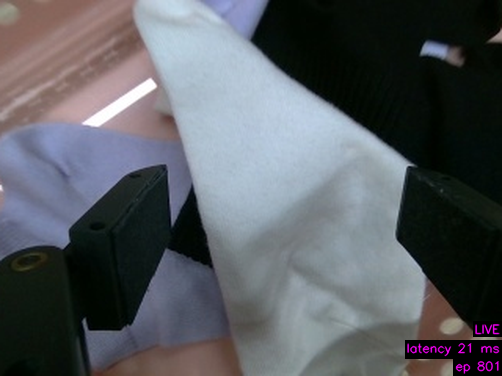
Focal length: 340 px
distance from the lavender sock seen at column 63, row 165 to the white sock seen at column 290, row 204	88 mm
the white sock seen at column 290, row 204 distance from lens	112 mm
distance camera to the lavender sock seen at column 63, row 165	132 mm
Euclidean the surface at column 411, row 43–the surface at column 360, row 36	31 mm
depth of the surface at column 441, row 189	83 mm
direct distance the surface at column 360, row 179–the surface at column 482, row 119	65 mm
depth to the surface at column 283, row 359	123 mm
